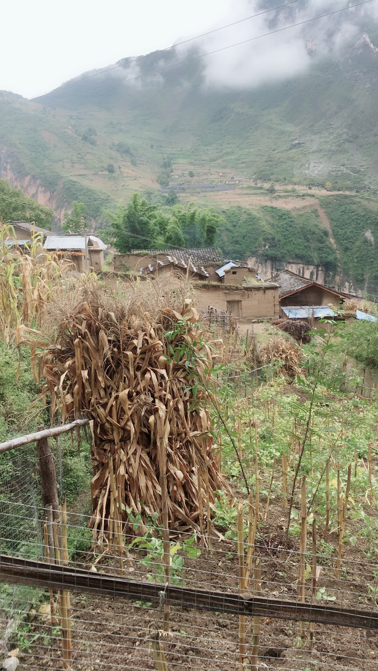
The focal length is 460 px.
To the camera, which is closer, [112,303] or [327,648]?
[327,648]

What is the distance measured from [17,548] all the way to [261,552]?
161 centimetres

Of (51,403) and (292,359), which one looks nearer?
(51,403)

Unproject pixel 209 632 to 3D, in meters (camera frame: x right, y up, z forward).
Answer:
(0.11, -1.63, 2.52)

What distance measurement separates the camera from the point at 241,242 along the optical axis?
6275 centimetres

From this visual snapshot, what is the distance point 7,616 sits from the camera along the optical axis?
2393mm

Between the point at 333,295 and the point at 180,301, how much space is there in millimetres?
29409

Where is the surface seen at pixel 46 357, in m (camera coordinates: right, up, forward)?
(-1.06, -0.16, 3.43)

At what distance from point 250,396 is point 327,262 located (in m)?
57.7

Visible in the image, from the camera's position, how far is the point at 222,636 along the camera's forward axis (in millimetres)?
2494

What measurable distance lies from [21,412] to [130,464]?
1.78 meters

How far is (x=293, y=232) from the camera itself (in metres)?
65.2

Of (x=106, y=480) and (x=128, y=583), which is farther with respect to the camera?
(x=106, y=480)

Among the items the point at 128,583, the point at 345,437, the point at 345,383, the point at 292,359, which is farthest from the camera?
the point at 292,359

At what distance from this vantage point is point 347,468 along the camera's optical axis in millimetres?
4973

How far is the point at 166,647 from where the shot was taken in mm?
2383

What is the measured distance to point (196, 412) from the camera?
3525mm

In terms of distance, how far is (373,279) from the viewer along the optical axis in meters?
58.4

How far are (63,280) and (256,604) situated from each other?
15.8ft

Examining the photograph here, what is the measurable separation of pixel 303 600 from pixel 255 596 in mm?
604

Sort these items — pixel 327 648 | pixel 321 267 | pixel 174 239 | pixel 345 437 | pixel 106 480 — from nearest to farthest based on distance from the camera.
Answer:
pixel 327 648 < pixel 106 480 < pixel 345 437 < pixel 174 239 < pixel 321 267

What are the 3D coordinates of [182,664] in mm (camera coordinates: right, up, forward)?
(-32, -1561, 2182)

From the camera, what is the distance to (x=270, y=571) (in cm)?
301
